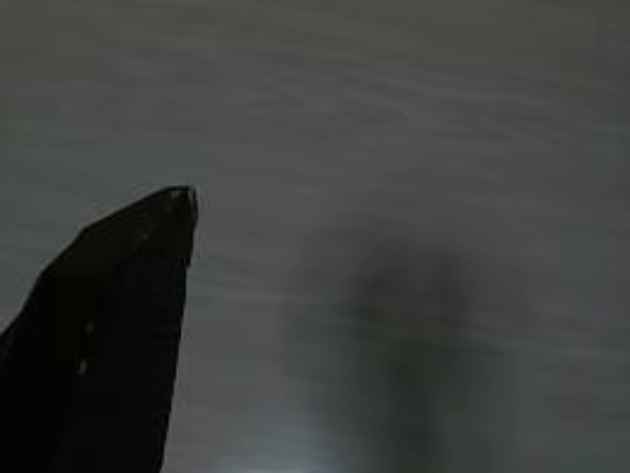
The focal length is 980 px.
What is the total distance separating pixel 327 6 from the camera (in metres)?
0.84

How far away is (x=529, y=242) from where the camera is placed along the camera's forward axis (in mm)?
812

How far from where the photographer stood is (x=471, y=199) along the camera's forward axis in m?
0.82

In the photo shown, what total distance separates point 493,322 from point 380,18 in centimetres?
27.3

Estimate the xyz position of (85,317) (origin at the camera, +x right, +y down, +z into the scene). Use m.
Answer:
(-0.019, 0.006, 0.087)

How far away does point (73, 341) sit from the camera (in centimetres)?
8.4

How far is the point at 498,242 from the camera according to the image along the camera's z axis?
0.81 meters

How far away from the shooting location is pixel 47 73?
847mm

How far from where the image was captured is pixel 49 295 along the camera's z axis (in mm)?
90

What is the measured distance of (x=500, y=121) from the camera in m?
0.82

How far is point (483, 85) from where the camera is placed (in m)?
0.83

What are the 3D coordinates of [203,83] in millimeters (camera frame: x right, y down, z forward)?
(-92, -129, 838)

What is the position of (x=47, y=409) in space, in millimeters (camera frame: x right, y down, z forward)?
(-20, 13, 79)

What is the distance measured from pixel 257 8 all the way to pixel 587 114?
0.30 m
